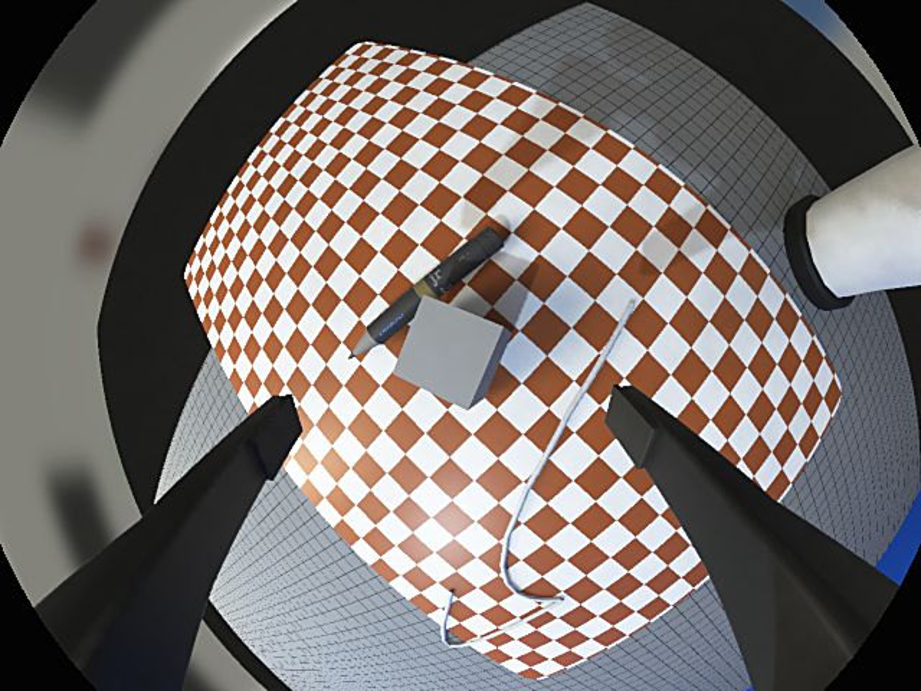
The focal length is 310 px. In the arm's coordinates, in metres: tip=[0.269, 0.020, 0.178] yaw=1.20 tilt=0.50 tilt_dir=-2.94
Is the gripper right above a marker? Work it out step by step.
Marker: pixel (429, 287)
Spot straight below the gripper: (496, 385)
Gap right in the picture ≈ -0.035 m
Gap up in the picture ≈ 0.059 m
Picture right, in the arm's axes = (cos(yaw), sin(yaw)) = (cos(1.20), sin(1.20)) = (0.362, 0.932)
Picture up, in the arm's axes = (-sin(yaw), cos(yaw)) = (-0.932, 0.362)
Move = gap right · picture right + gap up · picture up = -0.035 · (0.362, 0.932) + 0.059 · (-0.932, 0.362) = (-0.068, -0.011) m
Goal = tip + move = (0.269, 0.020) + (-0.068, -0.011) = (0.201, 0.009) m
Length of the move = √((-0.068)² + (-0.011)²) = 0.069 m
Lined up (within 0.02 m)? 0.069 ≥ 0.02, so no
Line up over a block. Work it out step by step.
Block: pixel (451, 353)
Spot straight below the gripper: (496, 385)
Gap right in the picture ≈ -0.015 m
Gap up in the picture ≈ 0.020 m
Picture right, in the arm's axes = (cos(yaw), sin(yaw)) = (cos(1.20), sin(1.20)) = (0.362, 0.932)
Picture up, in the arm's axes = (-sin(yaw), cos(yaw)) = (-0.932, 0.362)
Move = gap right · picture right + gap up · picture up = -0.015 · (0.362, 0.932) + 0.020 · (-0.932, 0.362) = (-0.024, -0.007) m
Goal = tip + move = (0.269, 0.020) + (-0.024, -0.007) = (0.245, 0.013) m
Length of the move = √((-0.024)² + (-0.007)²) = 0.025 m
Lined up before moving (within 0.02 m)? 0.025 ≥ 0.02, so no
